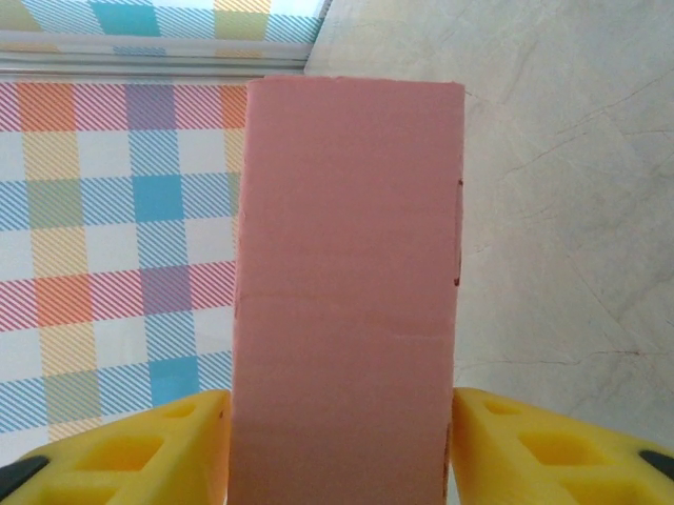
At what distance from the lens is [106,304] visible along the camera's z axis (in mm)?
759

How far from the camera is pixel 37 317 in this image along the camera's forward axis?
730 millimetres

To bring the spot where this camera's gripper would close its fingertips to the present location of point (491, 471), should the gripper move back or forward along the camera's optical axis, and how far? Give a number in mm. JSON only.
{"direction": "back", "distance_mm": 26}

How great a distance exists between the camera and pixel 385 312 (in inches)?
3.07

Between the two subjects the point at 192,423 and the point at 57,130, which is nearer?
the point at 192,423

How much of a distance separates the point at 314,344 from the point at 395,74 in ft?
1.306

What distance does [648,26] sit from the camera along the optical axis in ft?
0.577

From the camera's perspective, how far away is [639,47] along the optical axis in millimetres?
180

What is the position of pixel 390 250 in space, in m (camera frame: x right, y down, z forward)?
(0.011, -0.001, 0.079)

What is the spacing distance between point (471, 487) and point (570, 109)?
0.210 meters

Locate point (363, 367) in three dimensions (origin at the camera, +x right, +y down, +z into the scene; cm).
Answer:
(0.6, 2.1, 7.8)

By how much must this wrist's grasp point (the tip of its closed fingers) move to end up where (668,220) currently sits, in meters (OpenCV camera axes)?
(0.142, -0.049, 0.082)

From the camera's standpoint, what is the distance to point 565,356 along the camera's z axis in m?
0.235

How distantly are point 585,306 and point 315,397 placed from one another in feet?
0.646

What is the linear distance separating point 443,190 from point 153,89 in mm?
855

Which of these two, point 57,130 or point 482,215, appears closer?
point 482,215

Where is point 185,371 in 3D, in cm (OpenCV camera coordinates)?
(-28.0, 22.6, 79.0)

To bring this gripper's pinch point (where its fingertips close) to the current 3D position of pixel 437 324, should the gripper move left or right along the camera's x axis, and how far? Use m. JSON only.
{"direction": "right", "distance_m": 0.018}

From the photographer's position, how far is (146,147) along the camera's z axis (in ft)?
2.575

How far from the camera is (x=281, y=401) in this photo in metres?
0.078

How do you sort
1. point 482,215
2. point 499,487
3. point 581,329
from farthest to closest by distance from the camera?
point 482,215
point 581,329
point 499,487

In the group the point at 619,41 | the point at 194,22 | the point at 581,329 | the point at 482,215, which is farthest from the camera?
the point at 194,22

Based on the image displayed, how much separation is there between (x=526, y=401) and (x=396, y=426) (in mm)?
234

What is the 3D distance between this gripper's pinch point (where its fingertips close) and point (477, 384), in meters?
0.265

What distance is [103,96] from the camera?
2.518ft

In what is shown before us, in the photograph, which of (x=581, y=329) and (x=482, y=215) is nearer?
(x=581, y=329)
